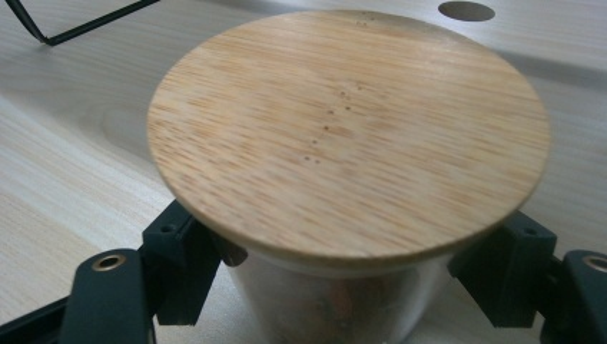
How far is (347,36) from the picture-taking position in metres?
0.09

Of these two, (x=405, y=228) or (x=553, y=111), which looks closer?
(x=405, y=228)

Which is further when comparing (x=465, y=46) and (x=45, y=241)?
(x=45, y=241)

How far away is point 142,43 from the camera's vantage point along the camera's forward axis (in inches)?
14.63

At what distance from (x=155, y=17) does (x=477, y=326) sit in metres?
0.49

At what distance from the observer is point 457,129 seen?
0.06 metres

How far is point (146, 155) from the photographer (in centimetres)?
24.3

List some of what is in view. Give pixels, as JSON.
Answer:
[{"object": "glass jar", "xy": [329, 304]}]

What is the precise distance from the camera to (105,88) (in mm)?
310

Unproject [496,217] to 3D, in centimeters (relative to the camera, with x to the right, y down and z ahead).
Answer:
(3.0, 0.7, 4.8)

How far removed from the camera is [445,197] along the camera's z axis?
50 mm

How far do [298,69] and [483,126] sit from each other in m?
0.04

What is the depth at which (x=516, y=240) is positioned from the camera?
2.62 inches

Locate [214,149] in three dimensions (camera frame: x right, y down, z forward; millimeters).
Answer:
(-17, -4, 58)

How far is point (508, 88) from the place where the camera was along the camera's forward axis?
68 millimetres

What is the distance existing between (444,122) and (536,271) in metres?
0.04

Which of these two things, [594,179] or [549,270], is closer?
[549,270]

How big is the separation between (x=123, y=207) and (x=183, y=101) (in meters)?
0.18
